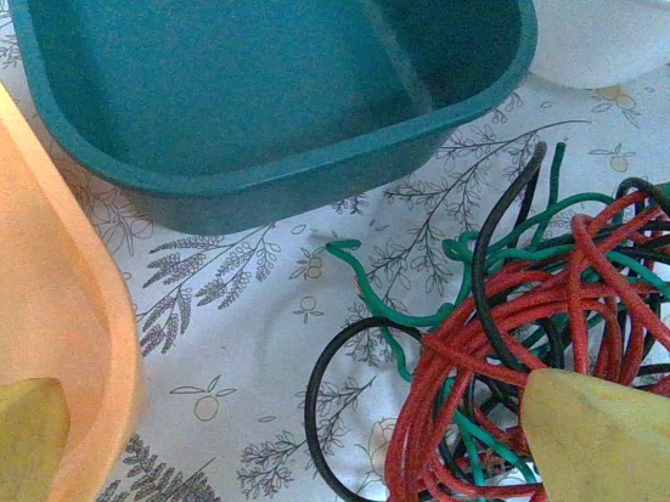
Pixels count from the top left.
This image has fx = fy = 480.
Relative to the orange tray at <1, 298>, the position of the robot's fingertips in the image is lower.
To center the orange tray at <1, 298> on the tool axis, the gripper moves 106 millimeters left and 27 millimeters down.
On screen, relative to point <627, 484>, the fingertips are higher.
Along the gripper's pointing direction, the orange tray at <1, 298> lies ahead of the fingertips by 73 millimeters.
